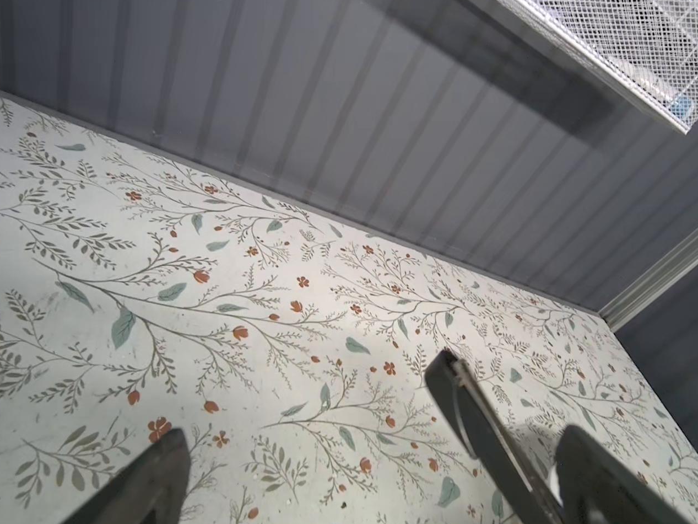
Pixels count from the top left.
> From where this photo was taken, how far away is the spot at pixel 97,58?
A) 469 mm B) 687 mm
A)
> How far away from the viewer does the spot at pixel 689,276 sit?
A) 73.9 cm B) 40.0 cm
A)
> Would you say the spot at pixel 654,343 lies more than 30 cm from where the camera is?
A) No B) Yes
B)
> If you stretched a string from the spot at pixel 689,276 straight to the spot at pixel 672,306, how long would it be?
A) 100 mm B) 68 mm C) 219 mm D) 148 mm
B)
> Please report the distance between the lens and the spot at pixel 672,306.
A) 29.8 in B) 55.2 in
A)
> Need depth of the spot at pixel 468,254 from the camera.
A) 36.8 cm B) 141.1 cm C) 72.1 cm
C)
